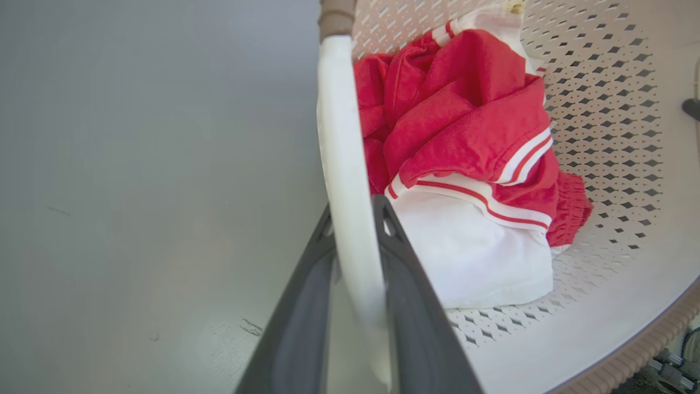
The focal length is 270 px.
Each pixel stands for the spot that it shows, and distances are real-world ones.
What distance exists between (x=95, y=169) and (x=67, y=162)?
0.091ft

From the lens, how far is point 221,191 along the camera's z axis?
28.4 centimetres

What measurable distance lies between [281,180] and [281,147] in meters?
0.038

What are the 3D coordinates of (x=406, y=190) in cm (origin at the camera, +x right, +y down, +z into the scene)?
(3.7, 0.1, 17.1)

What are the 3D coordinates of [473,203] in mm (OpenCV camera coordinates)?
(79, 10, 166)

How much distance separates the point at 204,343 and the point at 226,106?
25.7 centimetres

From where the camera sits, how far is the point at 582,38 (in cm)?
19.5

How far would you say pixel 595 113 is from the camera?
21.2 centimetres

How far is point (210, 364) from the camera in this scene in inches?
10.96

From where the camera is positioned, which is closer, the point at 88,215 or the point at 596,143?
the point at 596,143

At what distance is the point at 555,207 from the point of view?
7.07 inches

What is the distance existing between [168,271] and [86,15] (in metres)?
0.301

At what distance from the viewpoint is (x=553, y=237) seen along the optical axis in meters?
0.201

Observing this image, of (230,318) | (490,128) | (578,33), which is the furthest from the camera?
(230,318)

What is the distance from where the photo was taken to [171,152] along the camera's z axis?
11.91 inches

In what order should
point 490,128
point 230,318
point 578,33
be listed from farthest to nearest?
point 230,318
point 578,33
point 490,128

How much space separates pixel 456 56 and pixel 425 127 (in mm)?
56

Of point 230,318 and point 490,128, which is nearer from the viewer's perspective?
point 490,128

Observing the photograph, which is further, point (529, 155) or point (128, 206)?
point (128, 206)

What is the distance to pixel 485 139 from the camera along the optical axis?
0.511 feet

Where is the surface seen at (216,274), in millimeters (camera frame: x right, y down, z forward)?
(-141, 93, 282)

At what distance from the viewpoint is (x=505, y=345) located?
0.161 meters

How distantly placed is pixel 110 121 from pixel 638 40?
1.578 ft
